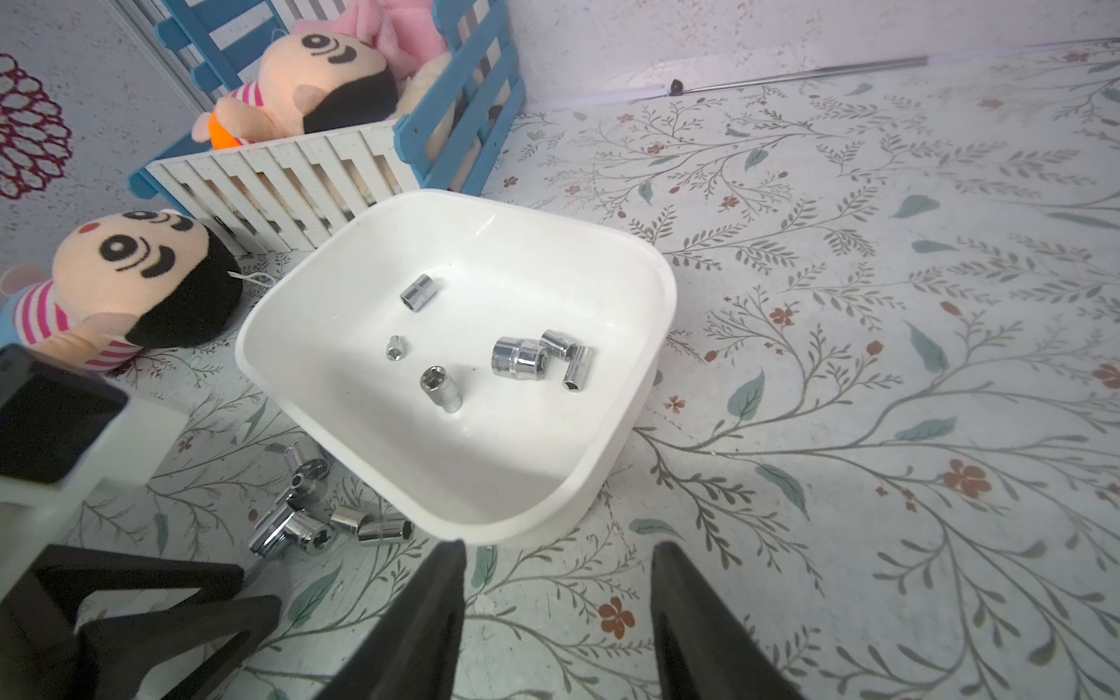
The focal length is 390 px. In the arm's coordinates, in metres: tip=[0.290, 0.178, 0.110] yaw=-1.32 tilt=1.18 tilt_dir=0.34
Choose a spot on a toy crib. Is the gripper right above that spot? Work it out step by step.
Toy crib: at (274, 195)
Where the gripper would land: (607, 626)
Gap right in the image ~ -0.279 m
Gap up in the image ~ 0.313 m
Image right, in the arm's axes = (cos(yaw), sin(yaw)) = (cos(-1.32), sin(-1.32)) = (0.248, -0.969)
Image up, in the arm's axes = (-sin(yaw), cos(yaw)) = (0.969, 0.248)
Move = gap right * image right + gap up * image up = -0.279 * (0.248, -0.969) + 0.313 * (0.969, 0.248) = (0.234, 0.348) m
New position = tip + move = (0.290, 0.178) + (0.234, 0.348) = (0.524, 0.526) m
Length of the move = sqrt(0.234**2 + 0.348**2) = 0.419 m
Lined up (within 0.02 m)? 0.419 >= 0.02, so no
